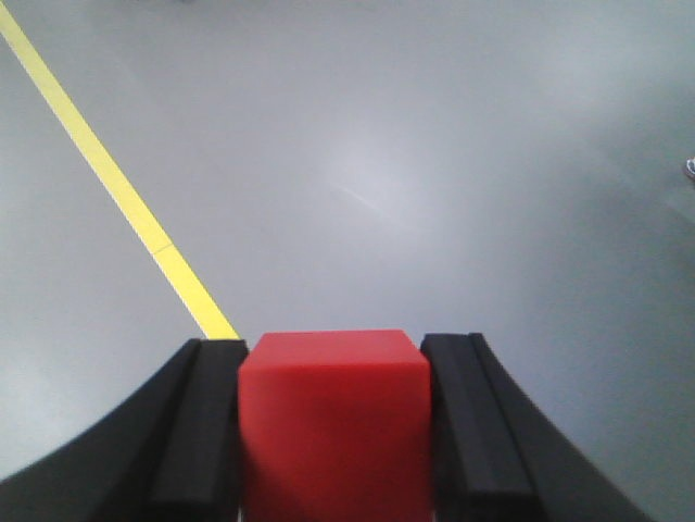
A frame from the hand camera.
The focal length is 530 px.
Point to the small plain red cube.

x=336, y=430

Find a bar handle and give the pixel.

Can't see any bar handle.

